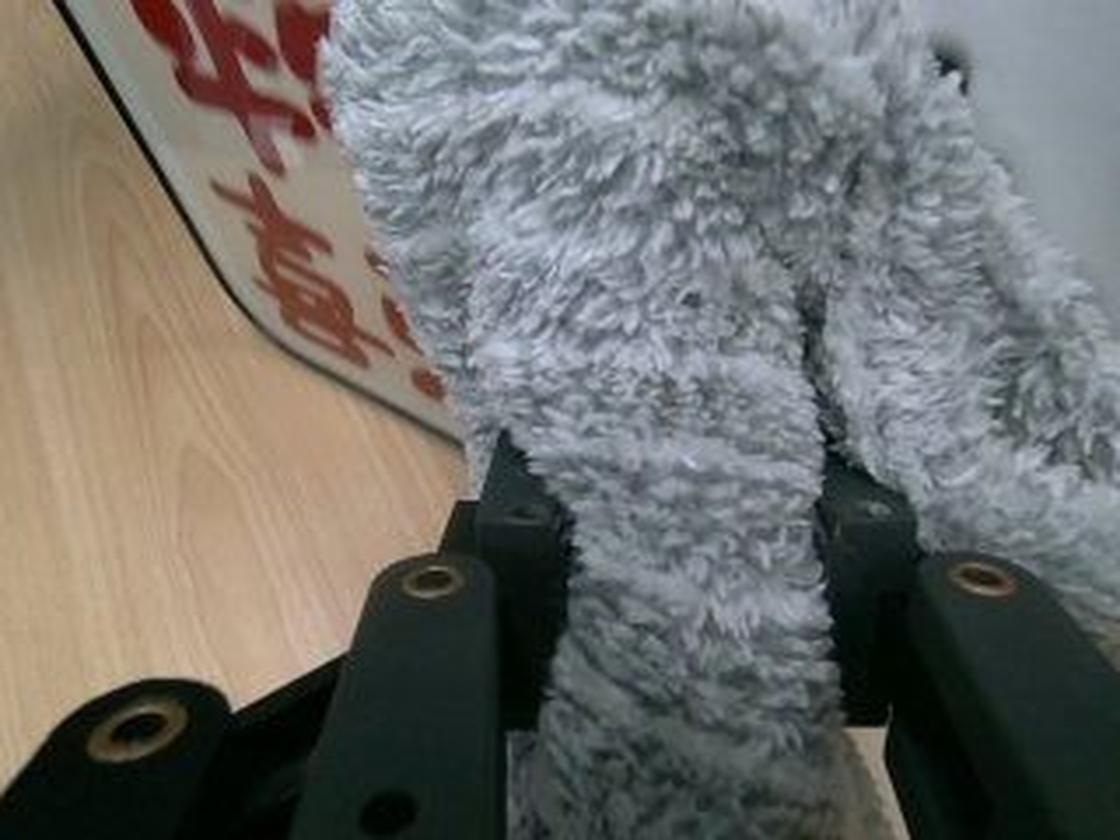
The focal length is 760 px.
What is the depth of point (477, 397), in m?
0.091
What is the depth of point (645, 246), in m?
0.075
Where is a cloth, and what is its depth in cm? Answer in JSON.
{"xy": [684, 421], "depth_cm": 7.5}
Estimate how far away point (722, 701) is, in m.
0.073
